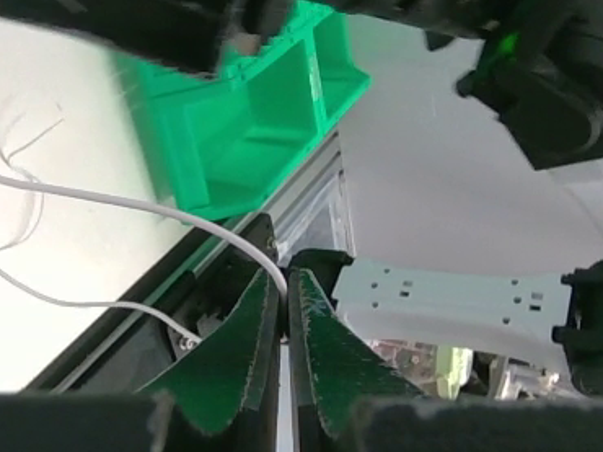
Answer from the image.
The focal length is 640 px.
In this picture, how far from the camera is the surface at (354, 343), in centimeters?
The camera is 9.7 centimeters from the surface at (354, 343).
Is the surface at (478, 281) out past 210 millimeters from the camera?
Yes.
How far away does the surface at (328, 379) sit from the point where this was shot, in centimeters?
I'd say 8.2 centimeters.
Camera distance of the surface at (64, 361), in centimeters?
The camera is 48.3 centimeters from the surface at (64, 361).
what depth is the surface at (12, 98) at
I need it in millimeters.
It's 412 millimeters away.
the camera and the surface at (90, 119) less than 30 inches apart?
Yes.
